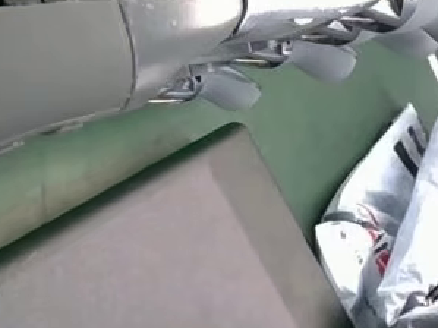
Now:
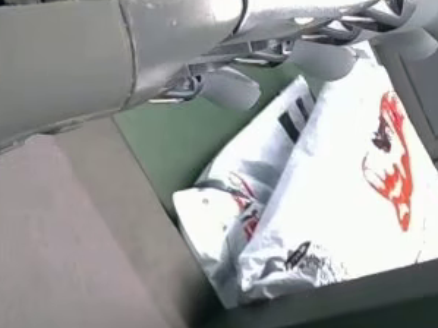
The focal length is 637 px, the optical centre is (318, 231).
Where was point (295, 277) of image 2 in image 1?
out of view
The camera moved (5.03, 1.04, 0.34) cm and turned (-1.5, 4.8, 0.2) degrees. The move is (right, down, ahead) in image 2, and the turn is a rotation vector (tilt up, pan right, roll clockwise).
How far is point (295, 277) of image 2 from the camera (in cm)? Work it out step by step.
Match in image 1: out of view, so can't triangulate
Depth ≈ 35.5 cm
